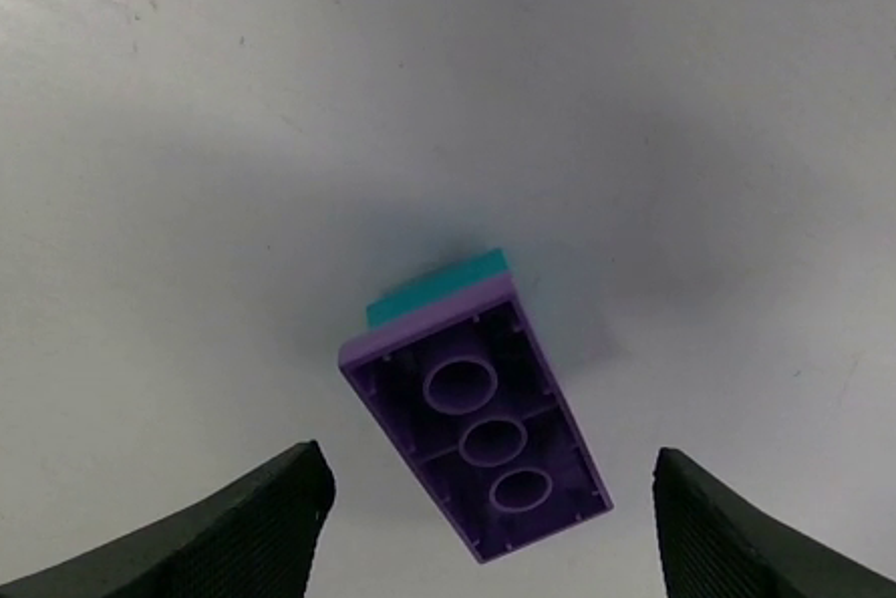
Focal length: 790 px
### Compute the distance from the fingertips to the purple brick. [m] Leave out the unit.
0.008

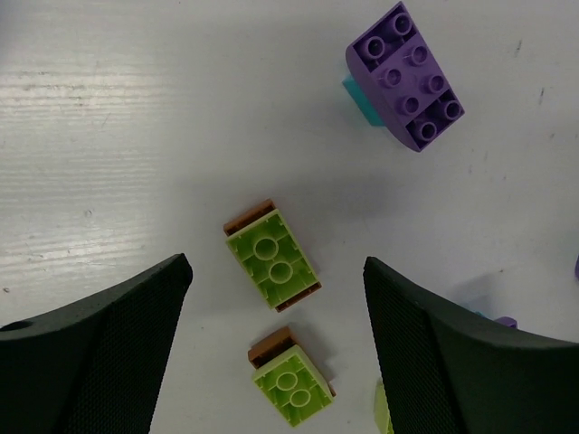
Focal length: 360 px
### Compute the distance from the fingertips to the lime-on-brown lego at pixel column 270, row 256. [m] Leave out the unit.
0.033

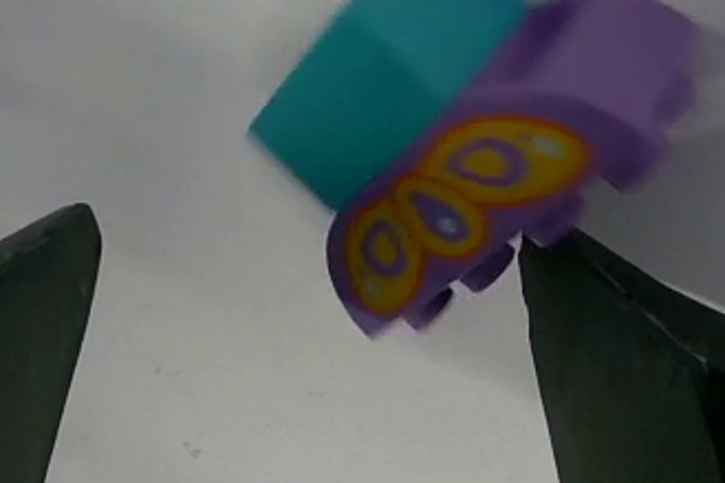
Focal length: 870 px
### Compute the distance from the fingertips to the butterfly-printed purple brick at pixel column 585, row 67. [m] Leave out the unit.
0.060

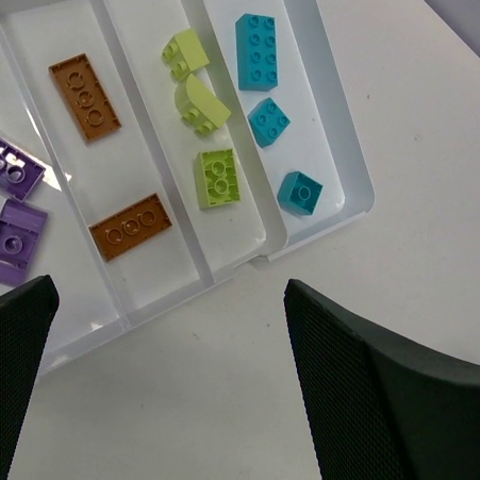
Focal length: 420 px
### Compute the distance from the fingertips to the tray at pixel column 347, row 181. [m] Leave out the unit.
0.334

